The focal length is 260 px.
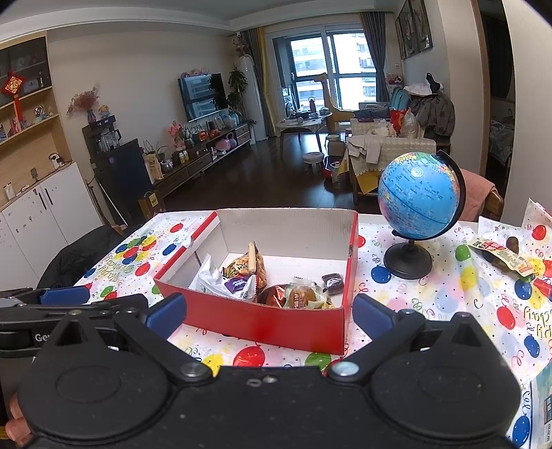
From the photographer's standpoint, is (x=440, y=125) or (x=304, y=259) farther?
(x=440, y=125)

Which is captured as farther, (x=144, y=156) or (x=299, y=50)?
(x=299, y=50)

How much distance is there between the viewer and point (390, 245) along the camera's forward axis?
19.23 inches

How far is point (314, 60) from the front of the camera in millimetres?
4058

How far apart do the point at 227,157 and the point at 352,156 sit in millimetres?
2696

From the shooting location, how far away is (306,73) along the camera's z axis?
4.269 m

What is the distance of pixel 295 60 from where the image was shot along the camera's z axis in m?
4.188

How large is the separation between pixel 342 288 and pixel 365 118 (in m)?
2.560

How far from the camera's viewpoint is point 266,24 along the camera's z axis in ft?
11.348

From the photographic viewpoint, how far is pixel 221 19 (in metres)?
3.260

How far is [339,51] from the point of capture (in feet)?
12.263

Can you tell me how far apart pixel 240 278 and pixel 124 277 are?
0.364 m

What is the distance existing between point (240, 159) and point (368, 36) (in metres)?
3.180

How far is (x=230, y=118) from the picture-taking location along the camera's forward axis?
4092 mm

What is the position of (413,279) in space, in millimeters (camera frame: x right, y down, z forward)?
(251, 79, 400)

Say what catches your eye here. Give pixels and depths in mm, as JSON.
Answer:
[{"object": "red cardboard box", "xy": [262, 325], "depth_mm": 317}, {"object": "blue globe", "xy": [417, 195], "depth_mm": 314}]

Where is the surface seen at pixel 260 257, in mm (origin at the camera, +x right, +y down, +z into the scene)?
(-19, 38, 444)
